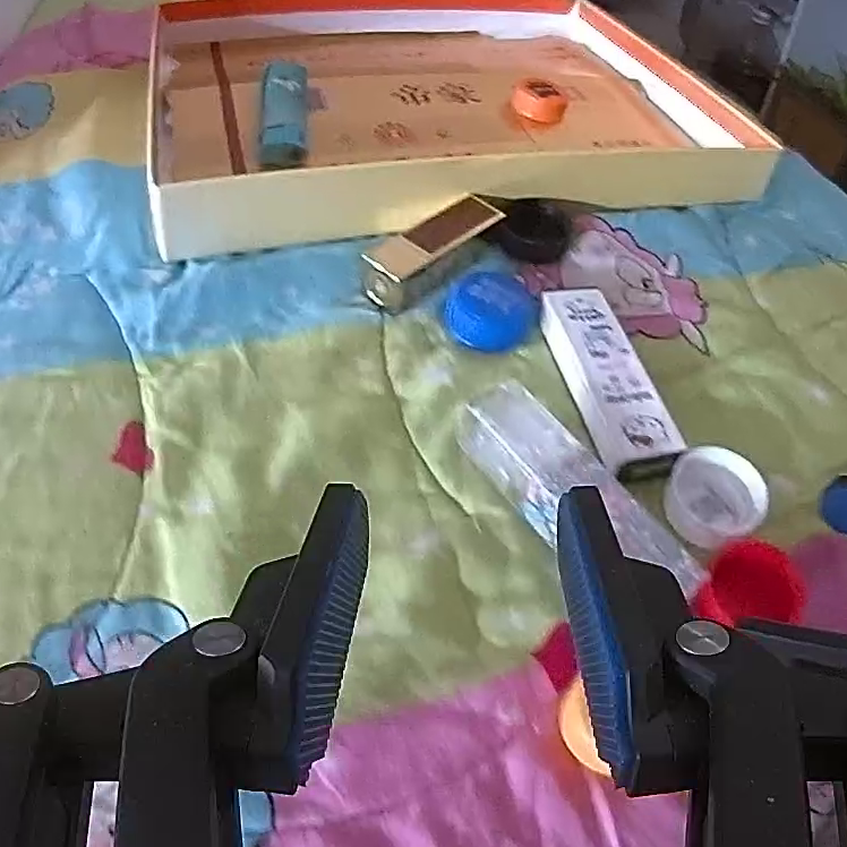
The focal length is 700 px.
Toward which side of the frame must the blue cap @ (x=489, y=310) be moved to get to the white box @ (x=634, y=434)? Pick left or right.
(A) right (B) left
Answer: A
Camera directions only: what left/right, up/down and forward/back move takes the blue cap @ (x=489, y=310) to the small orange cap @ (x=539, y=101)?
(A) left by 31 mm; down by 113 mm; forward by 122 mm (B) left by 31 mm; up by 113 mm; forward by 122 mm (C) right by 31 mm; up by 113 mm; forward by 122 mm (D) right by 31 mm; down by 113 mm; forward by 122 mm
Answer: C
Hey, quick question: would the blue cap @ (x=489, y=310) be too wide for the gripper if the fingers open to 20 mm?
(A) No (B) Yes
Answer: B
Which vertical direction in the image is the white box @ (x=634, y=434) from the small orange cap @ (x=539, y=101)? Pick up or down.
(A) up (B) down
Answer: B
